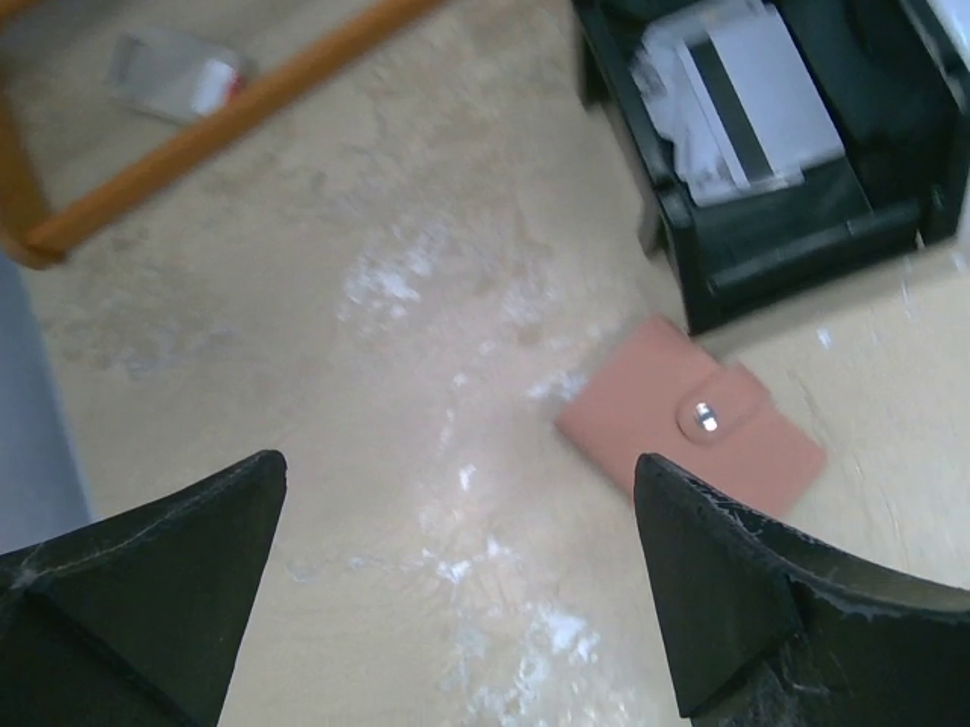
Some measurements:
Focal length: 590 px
The small folding leather-like card holder at pixel x=661, y=397 never gets reached by a sideways scan starting at the image centre if the scan goes which way, right or left? -> left
Is the small folding leather-like card holder at pixel x=661, y=397 closer to the image's left edge than to its right edge? -> no
